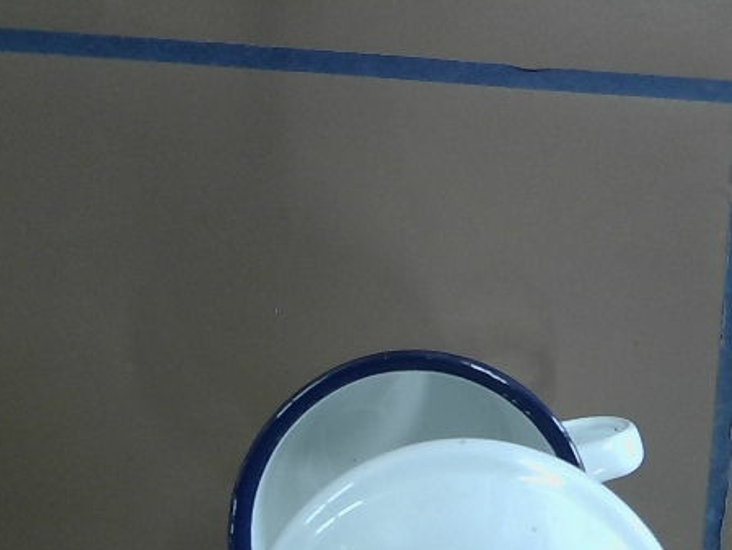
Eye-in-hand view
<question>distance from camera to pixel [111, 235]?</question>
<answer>Looks like 336 millimeters.</answer>
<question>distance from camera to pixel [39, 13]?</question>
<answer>Looks like 341 millimeters.</answer>
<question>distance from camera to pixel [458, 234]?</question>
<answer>Looks like 329 millimeters.</answer>
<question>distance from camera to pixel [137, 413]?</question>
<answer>Looks like 332 millimeters.</answer>
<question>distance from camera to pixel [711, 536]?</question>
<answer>Looks like 318 millimeters.</answer>
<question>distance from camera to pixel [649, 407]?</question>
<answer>Looks like 322 millimeters.</answer>
